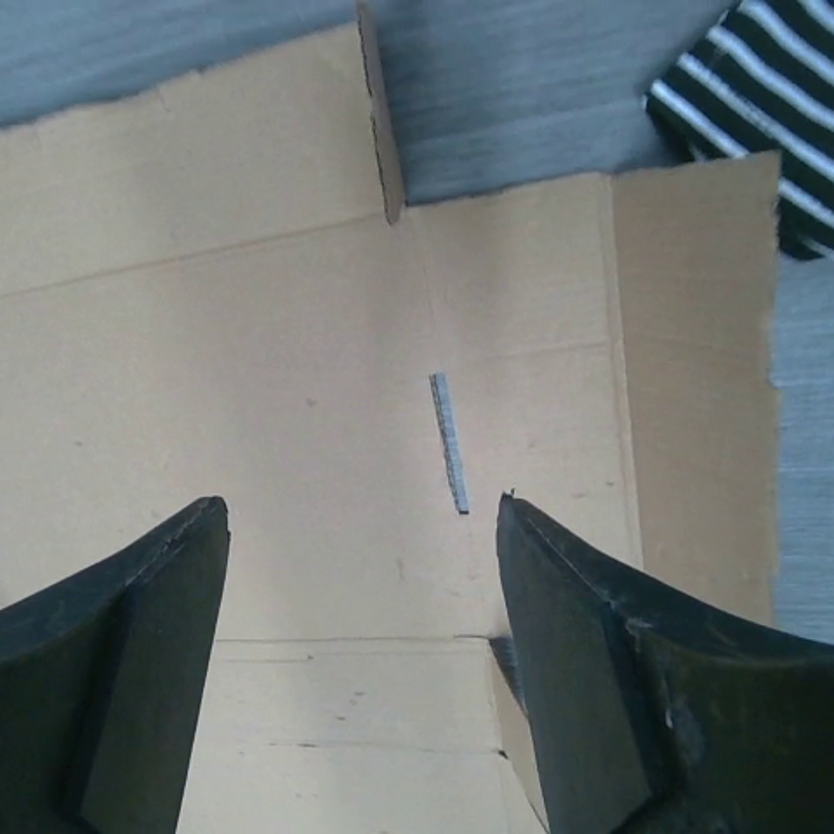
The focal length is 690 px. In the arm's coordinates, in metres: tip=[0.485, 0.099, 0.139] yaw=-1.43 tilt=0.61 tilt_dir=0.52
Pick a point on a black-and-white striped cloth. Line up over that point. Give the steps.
Black-and-white striped cloth: pixel (820, 82)
Where the gripper would land: (440, 378)
Gap right in the image ≈ 0.105 m
Gap up in the image ≈ 0.094 m
Image right, in the arm's axes = (cos(yaw), sin(yaw)) = (cos(-1.43), sin(-1.43)) = (0.140, -0.990)
Image up, in the arm's axes = (-sin(yaw), cos(yaw)) = (0.990, 0.140)
Move = gap right · image right + gap up · image up = 0.105 · (0.140, -0.990) + 0.094 · (0.990, 0.140) = (0.108, -0.091) m
Goal = tip + move = (0.485, 0.099) + (0.108, -0.091) = (0.593, 0.008) m
Length of the move = √(0.108² + (-0.091)²) = 0.141 m
Lined up before the move (within 0.02 m)? 0.141 ≥ 0.02, so no
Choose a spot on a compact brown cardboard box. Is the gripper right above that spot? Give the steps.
Compact brown cardboard box: pixel (150, 303)
Where the gripper would land: (440, 378)
Gap right in the image ≈ -0.120 m
Gap up in the image ≈ 0.025 m
Image right, in the arm's axes = (cos(yaw), sin(yaw)) = (cos(-1.43), sin(-1.43)) = (0.140, -0.990)
Image up, in the arm's axes = (-sin(yaw), cos(yaw)) = (0.990, 0.140)
Move = gap right · image right + gap up · image up = -0.120 · (0.140, -0.990) + 0.025 · (0.990, 0.140) = (0.008, 0.122) m
Goal = tip + move = (0.485, 0.099) + (0.008, 0.122) = (0.493, 0.221) m
Length of the move = √(0.008² + 0.122²) = 0.122 m
Lined up (within 0.02 m)? 0.122 ≥ 0.02, so no
